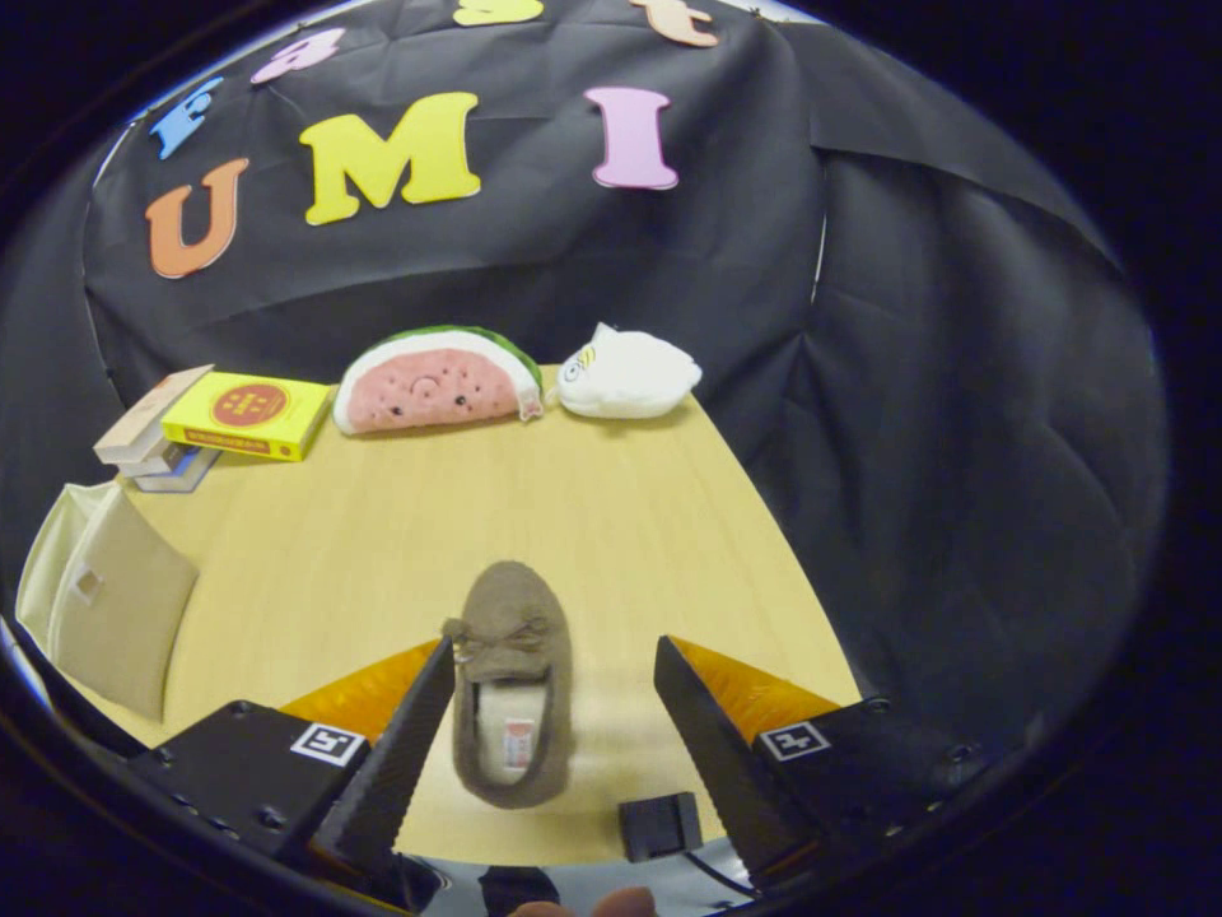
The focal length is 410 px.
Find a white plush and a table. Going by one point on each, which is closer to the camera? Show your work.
White plush: pixel (628, 372), depth ≈ 52.0 cm
Table: pixel (555, 510), depth ≈ 44.6 cm
Depths: 44.6 < 52.0
Closer: table
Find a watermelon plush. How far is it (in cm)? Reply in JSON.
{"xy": [438, 380], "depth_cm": 51.3}
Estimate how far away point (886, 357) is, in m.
0.588
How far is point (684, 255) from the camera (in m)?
0.707
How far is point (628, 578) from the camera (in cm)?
36.8
